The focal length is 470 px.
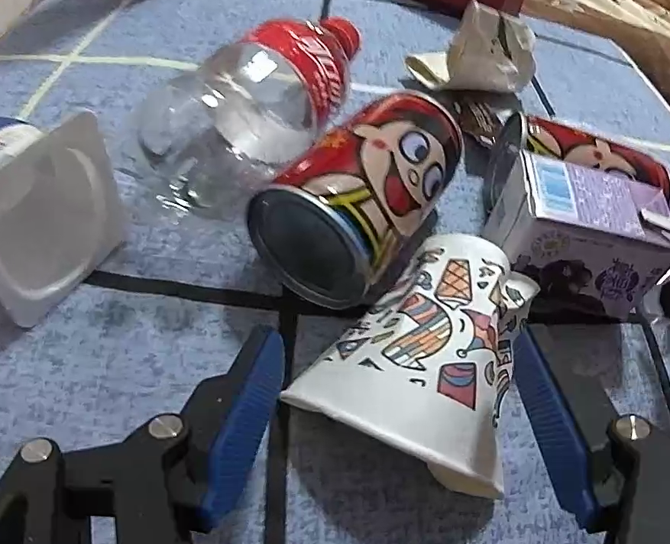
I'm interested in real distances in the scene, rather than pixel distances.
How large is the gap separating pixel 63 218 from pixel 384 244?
0.367ft

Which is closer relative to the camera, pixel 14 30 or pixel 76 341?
pixel 76 341

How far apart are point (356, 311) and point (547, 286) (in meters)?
0.075

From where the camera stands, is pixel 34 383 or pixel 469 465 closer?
pixel 469 465

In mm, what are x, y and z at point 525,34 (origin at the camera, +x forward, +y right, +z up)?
(261, 123, 154)

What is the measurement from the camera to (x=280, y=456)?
0.448ft

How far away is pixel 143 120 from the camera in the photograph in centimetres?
14.7

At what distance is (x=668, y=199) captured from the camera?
0.580 feet

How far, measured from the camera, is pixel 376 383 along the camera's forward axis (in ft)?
0.407

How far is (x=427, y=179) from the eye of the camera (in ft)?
0.541

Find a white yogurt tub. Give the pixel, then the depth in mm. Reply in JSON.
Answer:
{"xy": [30, 206], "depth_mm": 129}

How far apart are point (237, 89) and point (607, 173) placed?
156mm

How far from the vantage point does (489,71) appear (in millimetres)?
253

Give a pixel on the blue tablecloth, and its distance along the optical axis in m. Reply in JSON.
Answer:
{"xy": [22, 374], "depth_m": 0.135}

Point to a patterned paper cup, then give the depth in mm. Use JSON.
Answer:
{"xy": [427, 359], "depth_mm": 126}

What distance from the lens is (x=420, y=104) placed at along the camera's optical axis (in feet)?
0.584

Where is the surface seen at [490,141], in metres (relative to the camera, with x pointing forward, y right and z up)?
(0.234, 0.082, 0.069)

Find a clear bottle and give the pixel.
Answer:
[251,114]

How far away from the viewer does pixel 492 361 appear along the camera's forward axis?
5.11 inches

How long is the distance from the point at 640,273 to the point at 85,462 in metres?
0.186

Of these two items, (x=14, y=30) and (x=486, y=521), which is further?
(x=14, y=30)
